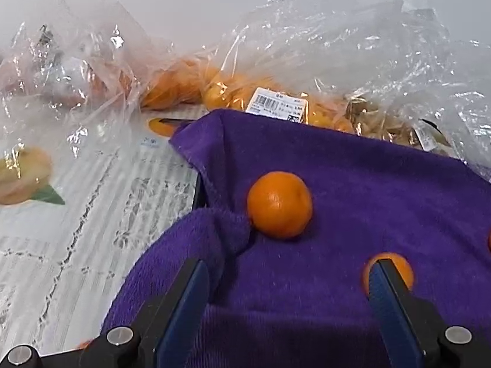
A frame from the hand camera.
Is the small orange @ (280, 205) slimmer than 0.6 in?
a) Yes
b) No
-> b
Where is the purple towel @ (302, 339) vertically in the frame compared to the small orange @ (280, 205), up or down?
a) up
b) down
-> b
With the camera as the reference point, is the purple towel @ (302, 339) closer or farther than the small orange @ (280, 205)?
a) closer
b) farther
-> a
